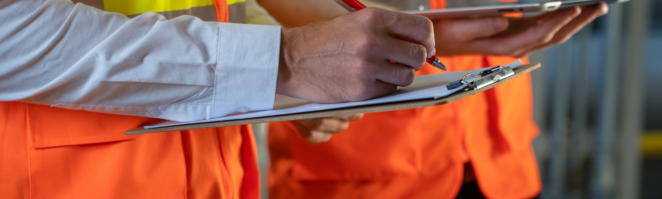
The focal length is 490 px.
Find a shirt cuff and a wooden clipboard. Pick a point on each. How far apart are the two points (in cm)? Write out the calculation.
Shirt cuff: at (246, 69), depth ≈ 36.7 cm
Wooden clipboard: at (336, 113), depth ≈ 31.5 cm
Offset in the image plane ≈ 7.4 cm
Depth offset = 36.7 − 31.5 = 5.2 cm
Distance = √(offset in the image plane² + depth offset²) = √(7.4² + 5.2²) = 9.0 cm
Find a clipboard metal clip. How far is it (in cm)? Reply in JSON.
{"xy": [482, 78], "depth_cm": 33.8}
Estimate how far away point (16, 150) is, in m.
0.372
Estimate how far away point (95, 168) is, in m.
0.400
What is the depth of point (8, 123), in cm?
37.3
